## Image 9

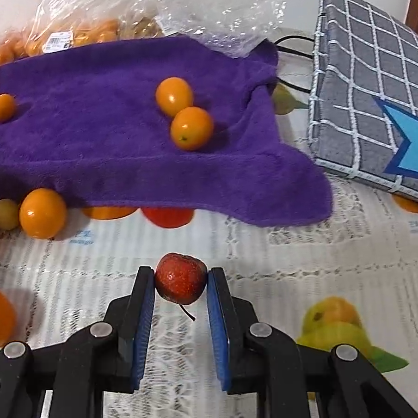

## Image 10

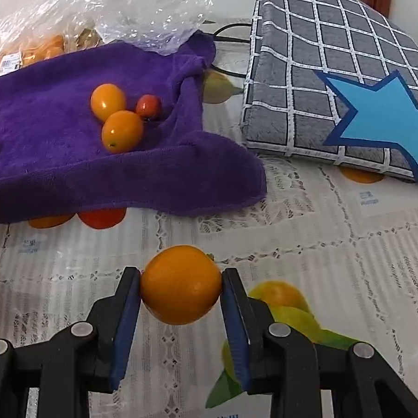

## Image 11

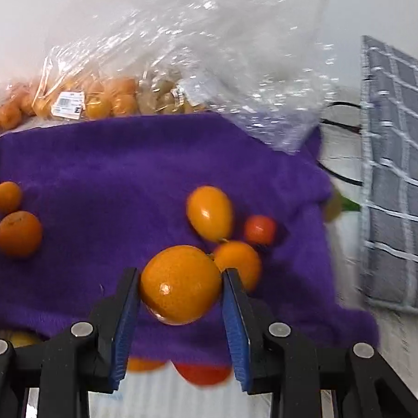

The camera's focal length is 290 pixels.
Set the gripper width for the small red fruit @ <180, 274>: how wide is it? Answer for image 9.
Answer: 2.1 cm.
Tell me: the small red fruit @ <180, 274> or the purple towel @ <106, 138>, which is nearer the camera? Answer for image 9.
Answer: The small red fruit.
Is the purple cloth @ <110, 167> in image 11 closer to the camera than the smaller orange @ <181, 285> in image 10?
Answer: No.
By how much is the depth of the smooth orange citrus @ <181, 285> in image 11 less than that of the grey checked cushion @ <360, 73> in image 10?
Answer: 12.6 cm.
